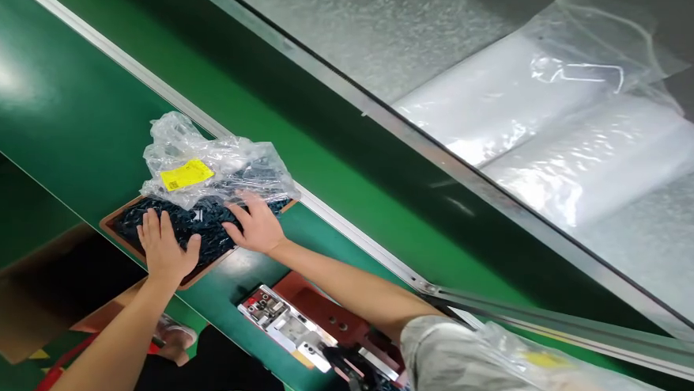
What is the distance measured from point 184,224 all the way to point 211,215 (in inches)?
2.47

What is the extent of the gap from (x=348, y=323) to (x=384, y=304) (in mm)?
79

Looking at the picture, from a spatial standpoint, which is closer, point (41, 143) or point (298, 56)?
point (298, 56)

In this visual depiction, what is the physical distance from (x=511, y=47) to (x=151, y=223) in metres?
0.569

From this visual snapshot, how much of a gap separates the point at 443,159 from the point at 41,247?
3.923 feet

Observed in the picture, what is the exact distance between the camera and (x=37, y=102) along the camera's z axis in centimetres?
33.4

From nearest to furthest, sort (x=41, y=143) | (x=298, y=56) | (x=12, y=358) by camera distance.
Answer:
1. (x=298, y=56)
2. (x=41, y=143)
3. (x=12, y=358)

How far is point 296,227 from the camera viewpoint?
623mm

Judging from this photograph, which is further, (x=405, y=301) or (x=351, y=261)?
(x=351, y=261)

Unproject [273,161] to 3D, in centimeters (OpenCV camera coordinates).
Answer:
(-13.3, -8.7, 46.3)

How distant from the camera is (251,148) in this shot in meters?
0.435

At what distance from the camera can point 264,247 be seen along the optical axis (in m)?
0.443

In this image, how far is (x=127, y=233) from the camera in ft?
1.232

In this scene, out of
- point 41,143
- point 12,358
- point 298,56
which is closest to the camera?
point 298,56

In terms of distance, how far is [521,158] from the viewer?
38.2 cm

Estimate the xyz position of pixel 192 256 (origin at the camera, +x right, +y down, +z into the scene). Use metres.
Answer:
(-0.255, 0.146, 0.371)

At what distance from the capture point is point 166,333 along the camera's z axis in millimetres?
903

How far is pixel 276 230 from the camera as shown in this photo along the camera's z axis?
462 millimetres

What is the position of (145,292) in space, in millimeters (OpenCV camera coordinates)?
(-299, 208, 305)

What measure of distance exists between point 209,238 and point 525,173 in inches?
18.04

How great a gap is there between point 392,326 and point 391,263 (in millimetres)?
346

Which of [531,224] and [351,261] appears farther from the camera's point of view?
[351,261]

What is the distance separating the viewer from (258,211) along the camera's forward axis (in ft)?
1.391
